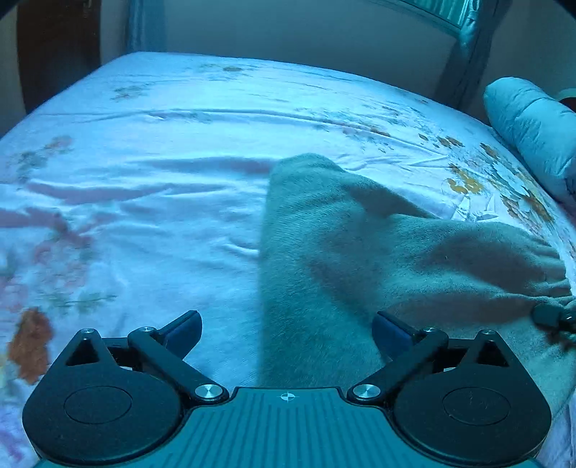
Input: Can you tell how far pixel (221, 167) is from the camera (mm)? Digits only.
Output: 273
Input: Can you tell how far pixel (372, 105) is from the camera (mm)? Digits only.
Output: 514
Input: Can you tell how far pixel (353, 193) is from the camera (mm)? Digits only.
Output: 191
